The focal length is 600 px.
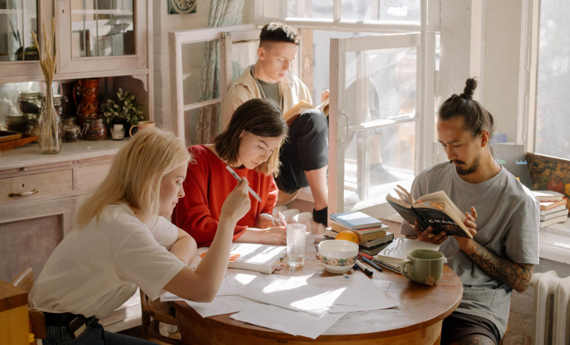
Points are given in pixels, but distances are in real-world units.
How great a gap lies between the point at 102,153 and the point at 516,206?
201 cm

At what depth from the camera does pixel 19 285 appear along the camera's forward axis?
5.44 ft

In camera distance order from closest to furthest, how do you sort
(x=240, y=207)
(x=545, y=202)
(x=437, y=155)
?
(x=240, y=207) → (x=545, y=202) → (x=437, y=155)

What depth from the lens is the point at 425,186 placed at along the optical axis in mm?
2336

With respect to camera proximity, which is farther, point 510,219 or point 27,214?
point 27,214

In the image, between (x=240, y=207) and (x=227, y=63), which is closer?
(x=240, y=207)

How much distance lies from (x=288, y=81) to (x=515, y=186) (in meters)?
1.73

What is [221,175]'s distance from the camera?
235cm

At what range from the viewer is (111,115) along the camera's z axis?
3.40 meters

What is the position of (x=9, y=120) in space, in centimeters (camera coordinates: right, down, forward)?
(-148, -28, 322)

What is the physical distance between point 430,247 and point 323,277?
0.41 meters

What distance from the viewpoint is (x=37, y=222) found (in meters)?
2.92

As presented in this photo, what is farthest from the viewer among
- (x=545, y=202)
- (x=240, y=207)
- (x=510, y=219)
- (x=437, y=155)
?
(x=437, y=155)

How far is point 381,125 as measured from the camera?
3.04 m

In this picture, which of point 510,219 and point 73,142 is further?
point 73,142

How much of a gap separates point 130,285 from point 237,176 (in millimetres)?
618

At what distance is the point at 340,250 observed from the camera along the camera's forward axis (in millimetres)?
1961

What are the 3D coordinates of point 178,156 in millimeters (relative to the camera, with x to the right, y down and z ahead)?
(-299, -46, 1690)

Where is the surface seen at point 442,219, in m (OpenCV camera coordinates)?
(0.51, 0.15, 1.95)

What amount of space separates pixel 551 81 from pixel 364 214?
1374mm

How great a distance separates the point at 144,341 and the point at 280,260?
500 millimetres

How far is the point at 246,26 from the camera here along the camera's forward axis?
11.9 ft

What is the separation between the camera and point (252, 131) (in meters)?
2.31
